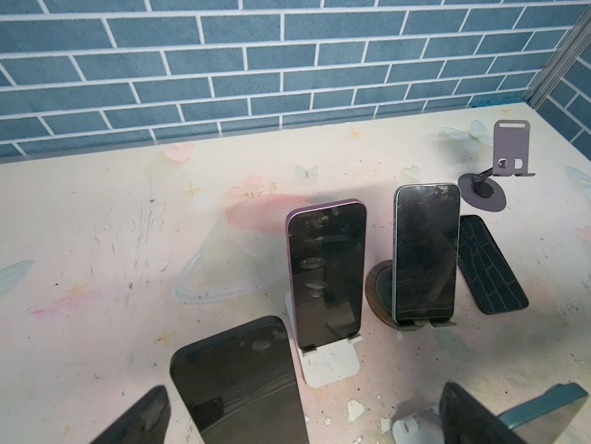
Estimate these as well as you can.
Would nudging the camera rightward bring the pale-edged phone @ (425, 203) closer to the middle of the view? Yes
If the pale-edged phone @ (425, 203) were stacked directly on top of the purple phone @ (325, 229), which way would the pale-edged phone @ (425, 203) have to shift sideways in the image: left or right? Left
